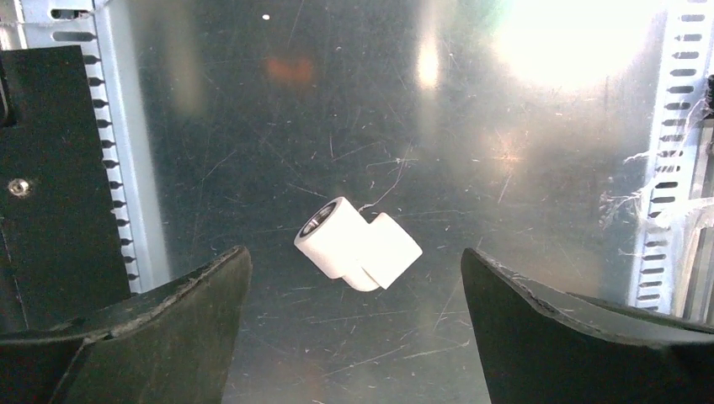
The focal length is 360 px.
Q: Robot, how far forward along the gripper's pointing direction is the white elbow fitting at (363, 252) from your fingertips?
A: ~2.1 centimetres
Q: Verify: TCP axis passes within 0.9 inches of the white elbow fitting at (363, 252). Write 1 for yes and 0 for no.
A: 0
